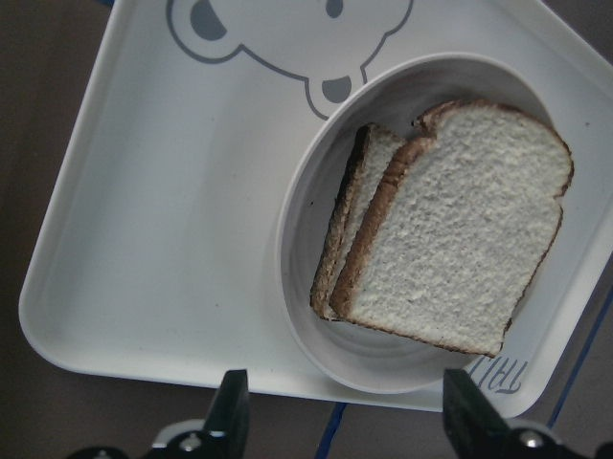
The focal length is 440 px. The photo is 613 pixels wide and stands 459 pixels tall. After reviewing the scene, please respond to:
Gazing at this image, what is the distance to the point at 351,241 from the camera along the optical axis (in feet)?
0.769

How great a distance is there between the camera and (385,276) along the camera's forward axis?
9.23 inches

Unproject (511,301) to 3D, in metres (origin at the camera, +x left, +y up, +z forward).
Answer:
(-0.116, -0.040, 0.254)

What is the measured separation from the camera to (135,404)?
0.766 feet

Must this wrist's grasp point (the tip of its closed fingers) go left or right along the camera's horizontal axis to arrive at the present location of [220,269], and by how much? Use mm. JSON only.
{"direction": "left", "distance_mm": 58}

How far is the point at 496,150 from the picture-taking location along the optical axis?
230mm

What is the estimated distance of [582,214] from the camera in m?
0.337

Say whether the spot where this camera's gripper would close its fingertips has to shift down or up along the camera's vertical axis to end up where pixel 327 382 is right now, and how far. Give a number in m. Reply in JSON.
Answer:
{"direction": "down", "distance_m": 0.038}

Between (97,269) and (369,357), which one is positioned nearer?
(97,269)

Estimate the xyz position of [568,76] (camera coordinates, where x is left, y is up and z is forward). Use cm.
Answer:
(-17.3, 10.3, 29.5)

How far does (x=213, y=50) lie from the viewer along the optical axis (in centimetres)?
19.8

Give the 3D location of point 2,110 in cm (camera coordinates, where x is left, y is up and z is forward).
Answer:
(12.0, 4.8, 17.4)

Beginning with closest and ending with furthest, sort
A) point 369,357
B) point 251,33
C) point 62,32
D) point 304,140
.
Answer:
point 62,32 < point 251,33 < point 304,140 < point 369,357

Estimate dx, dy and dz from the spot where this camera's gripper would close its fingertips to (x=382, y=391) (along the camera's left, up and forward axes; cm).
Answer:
(-3.4, -4.5, 12.3)

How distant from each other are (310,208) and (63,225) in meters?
0.117

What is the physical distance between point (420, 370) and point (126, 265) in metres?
0.202

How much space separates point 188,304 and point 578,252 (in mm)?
300

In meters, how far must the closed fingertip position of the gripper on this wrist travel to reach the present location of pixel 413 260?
0.098

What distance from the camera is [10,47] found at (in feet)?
0.554

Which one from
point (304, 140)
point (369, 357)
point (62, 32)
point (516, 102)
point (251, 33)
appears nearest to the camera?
point (62, 32)

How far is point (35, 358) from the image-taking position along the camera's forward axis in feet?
0.677

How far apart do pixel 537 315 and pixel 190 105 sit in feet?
0.999

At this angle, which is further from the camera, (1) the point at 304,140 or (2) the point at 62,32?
(1) the point at 304,140

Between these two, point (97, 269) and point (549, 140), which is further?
point (549, 140)

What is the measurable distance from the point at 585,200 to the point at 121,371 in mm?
334

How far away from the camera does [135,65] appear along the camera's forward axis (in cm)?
18.7

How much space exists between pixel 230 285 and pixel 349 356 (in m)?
0.096
